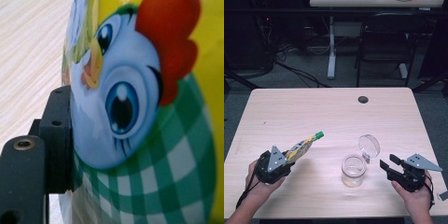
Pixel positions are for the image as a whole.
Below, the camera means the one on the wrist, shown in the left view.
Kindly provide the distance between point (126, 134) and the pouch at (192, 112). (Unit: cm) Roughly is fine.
2 cm
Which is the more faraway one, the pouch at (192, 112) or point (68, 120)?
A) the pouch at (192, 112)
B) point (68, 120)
B
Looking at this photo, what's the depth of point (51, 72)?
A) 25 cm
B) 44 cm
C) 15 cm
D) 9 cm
A
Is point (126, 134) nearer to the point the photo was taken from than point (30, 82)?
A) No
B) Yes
B
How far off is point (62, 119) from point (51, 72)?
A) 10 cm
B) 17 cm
B
